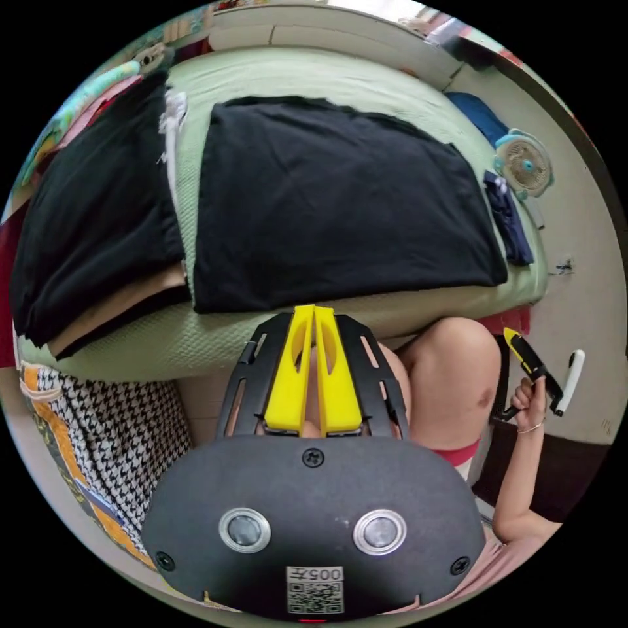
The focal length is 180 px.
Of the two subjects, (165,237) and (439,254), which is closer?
(165,237)

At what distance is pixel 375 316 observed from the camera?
11.05 inches

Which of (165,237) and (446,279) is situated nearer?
(165,237)

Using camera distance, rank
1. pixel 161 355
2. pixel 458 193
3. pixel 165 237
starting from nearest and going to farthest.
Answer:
pixel 165 237 → pixel 161 355 → pixel 458 193

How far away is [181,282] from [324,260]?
0.20 meters

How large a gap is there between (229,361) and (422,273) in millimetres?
342

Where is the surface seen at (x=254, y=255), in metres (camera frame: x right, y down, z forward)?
(-0.090, -0.088, 0.238)

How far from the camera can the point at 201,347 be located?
0.24 m

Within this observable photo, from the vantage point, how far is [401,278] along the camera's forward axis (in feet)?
0.89

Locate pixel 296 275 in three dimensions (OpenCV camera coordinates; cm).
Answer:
(-3.1, -6.0, 25.1)

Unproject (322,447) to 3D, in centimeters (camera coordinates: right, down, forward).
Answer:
(0.1, 4.1, 5.1)

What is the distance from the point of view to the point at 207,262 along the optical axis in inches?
8.76

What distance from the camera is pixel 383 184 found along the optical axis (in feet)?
0.89

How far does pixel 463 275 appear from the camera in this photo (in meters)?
0.29

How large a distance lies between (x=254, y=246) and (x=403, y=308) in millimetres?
252

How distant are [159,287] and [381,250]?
1.034ft

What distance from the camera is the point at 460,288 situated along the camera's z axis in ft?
1.00

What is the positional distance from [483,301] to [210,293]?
21.87 inches

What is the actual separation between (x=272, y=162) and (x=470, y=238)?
43.6cm

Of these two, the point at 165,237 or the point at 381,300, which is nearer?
the point at 165,237

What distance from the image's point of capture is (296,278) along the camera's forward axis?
251 mm

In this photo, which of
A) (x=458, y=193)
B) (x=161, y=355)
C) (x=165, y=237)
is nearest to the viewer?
(x=165, y=237)

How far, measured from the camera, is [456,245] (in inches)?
11.65
